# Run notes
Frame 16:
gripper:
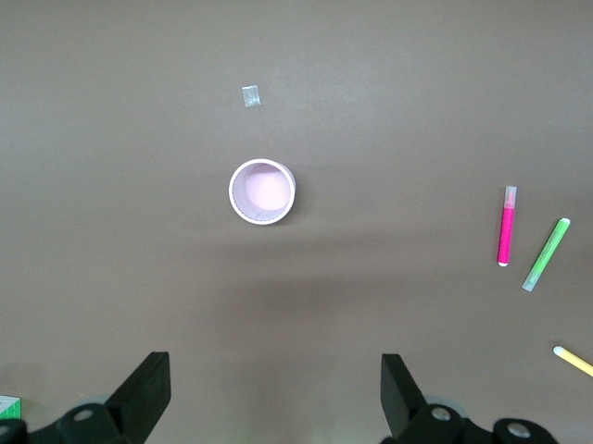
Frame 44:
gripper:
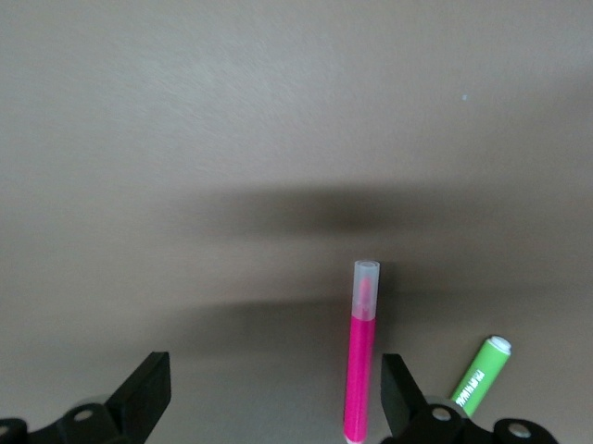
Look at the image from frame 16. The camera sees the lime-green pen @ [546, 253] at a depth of 57.6 centimeters.
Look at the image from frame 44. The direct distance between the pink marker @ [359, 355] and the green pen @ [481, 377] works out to 8.1 centimeters.
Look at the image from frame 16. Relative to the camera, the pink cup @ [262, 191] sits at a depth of 58.7 centimeters.
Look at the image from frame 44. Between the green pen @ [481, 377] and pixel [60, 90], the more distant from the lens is the green pen @ [481, 377].
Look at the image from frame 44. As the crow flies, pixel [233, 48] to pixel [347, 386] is 22.0 centimeters.
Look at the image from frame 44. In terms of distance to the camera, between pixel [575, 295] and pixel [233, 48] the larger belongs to pixel [575, 295].
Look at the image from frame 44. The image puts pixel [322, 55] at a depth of 19.8 centimeters.
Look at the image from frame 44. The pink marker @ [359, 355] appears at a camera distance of 22.9 centimeters.
